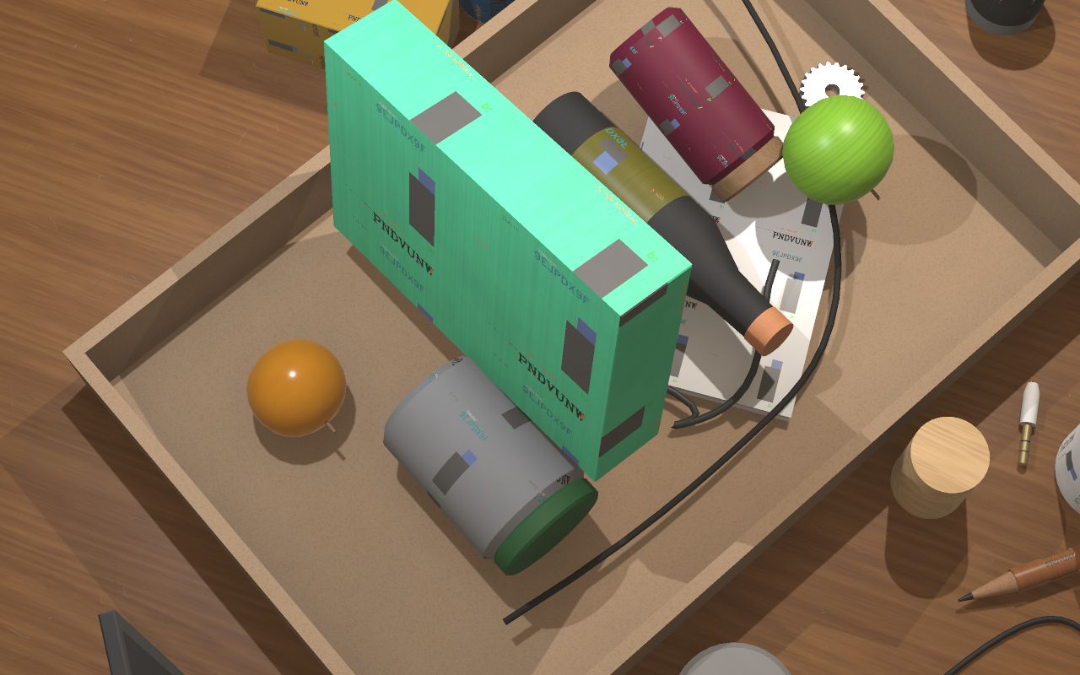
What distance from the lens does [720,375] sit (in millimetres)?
1361

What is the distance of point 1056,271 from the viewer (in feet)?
4.338

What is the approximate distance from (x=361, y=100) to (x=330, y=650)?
0.347 m

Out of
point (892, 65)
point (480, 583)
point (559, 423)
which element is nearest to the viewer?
point (559, 423)

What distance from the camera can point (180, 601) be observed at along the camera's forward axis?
1.322 meters

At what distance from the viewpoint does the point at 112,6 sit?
1.464 metres

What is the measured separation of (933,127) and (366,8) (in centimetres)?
42.3

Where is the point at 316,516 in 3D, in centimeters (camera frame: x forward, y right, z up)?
(133.8, -15.3, -12.3)

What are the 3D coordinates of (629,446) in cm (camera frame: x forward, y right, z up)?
(125.0, 5.7, -7.0)

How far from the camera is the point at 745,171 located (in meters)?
1.350

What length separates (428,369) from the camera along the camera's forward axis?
54.01 inches

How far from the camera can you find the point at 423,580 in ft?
4.345

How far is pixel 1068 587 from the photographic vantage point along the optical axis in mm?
1329

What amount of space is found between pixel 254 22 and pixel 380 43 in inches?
11.38

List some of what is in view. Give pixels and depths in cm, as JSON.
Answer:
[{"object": "plug", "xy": [1028, 419], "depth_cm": 135.5}]

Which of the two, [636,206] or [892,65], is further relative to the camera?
[892,65]

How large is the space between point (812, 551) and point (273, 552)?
369mm

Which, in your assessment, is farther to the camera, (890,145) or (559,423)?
(890,145)
